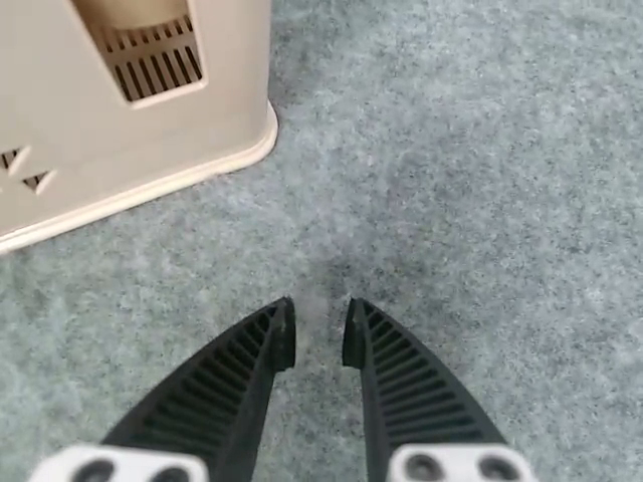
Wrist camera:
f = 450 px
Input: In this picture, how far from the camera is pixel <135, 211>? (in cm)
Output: approx. 16.9 centimeters
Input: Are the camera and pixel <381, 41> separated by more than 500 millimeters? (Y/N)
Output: N
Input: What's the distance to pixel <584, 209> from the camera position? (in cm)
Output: approx. 19.2 centimeters
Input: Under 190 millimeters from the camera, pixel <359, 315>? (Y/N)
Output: Y
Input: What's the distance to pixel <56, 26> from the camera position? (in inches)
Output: approx. 3.6 inches
